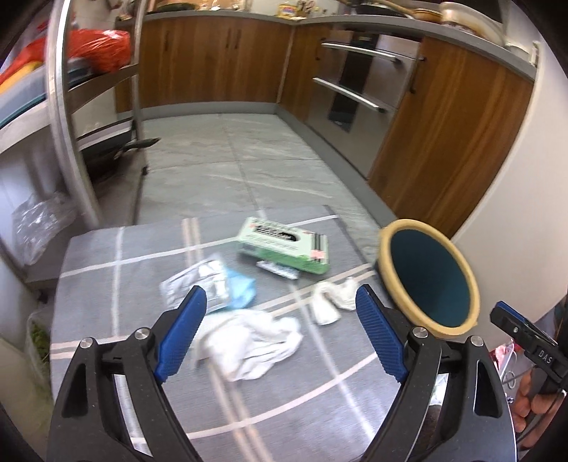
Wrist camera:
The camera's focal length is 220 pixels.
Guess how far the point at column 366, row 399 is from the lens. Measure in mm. 192
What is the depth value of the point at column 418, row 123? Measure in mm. 527
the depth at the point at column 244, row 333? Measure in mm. 205
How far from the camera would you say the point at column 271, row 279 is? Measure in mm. 297
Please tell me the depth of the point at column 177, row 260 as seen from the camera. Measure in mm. 285
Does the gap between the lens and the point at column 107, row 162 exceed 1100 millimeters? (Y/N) N
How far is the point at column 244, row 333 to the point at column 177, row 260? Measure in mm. 150
